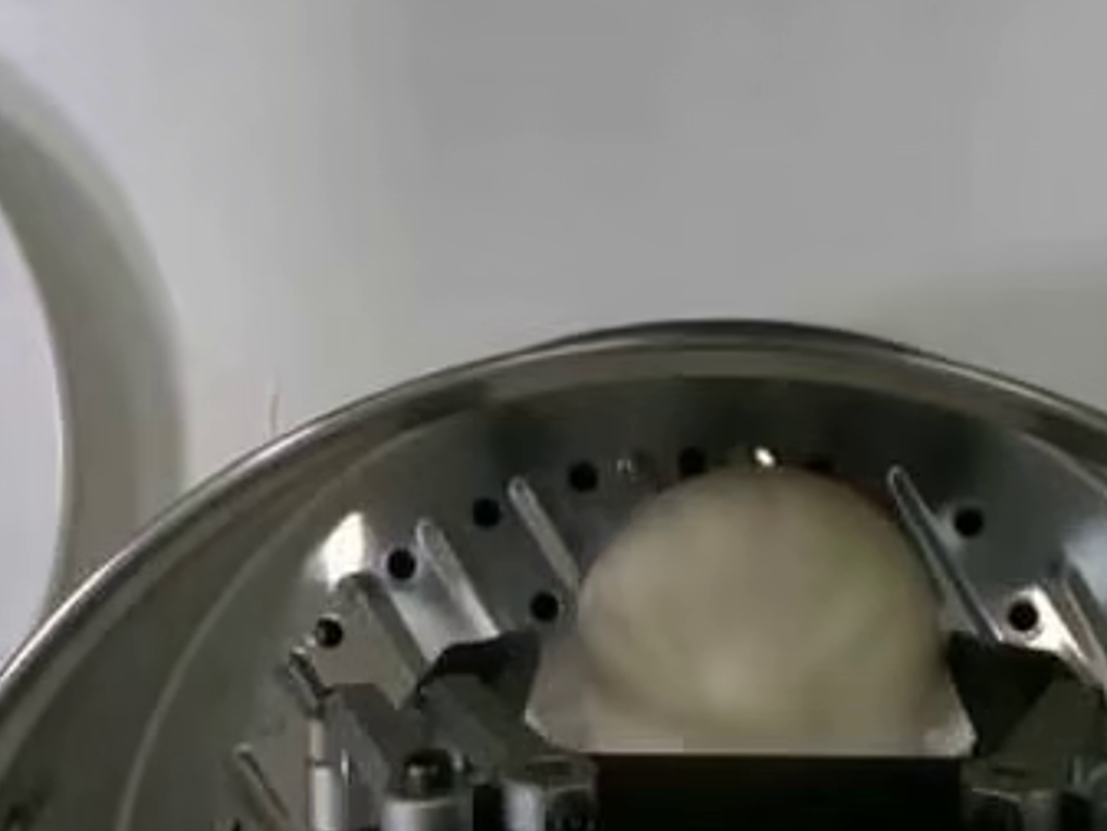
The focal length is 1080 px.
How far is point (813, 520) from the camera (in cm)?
20.9
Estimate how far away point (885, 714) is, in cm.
19.9
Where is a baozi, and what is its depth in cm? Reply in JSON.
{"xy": [744, 596], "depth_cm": 20.0}
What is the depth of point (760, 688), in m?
0.194
